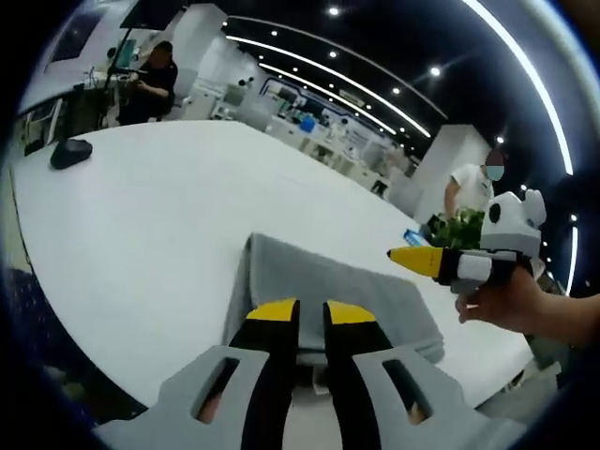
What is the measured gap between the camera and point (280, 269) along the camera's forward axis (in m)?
0.219

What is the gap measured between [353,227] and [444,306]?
1.106 feet

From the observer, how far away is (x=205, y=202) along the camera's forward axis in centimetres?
28.3

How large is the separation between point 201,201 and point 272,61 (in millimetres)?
6791

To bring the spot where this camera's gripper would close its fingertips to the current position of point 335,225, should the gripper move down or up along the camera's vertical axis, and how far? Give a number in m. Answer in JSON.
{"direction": "up", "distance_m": 0.033}

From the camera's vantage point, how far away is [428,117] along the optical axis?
12.754 feet

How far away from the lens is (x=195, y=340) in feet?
0.392

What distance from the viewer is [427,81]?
2544 millimetres

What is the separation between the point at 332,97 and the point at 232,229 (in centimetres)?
618.8

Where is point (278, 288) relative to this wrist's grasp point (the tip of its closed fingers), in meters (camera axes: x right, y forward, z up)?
(-0.028, 0.072, -0.022)

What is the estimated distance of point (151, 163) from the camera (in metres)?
0.278

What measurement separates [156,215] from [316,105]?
6026mm

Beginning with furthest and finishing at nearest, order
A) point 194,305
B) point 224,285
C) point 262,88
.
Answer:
point 262,88
point 224,285
point 194,305

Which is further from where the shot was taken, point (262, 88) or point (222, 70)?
point (262, 88)

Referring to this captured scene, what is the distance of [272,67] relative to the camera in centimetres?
494.9

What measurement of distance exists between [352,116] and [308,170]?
543.3 cm

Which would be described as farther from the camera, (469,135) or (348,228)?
(469,135)

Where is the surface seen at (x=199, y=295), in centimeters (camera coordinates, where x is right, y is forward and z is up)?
(-10.2, 15.7, -7.3)

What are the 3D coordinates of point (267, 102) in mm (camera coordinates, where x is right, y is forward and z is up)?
(-496, 2126, 1421)

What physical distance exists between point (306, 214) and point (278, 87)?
20.171ft

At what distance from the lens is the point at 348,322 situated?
82 mm

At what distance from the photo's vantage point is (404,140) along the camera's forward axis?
5216mm

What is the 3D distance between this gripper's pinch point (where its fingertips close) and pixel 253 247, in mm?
111

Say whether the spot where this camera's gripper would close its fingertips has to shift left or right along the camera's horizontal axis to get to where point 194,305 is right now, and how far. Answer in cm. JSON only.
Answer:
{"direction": "left", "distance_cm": 10.0}

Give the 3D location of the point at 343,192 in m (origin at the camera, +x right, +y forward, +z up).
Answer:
(0.144, 0.794, 0.103)

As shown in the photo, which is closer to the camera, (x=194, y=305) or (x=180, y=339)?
(x=180, y=339)

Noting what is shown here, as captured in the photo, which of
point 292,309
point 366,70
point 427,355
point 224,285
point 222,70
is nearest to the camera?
point 292,309
